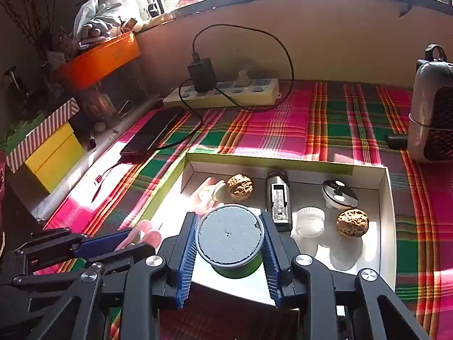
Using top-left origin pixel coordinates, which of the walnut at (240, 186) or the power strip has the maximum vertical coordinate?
the walnut
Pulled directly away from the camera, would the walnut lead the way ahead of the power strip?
no
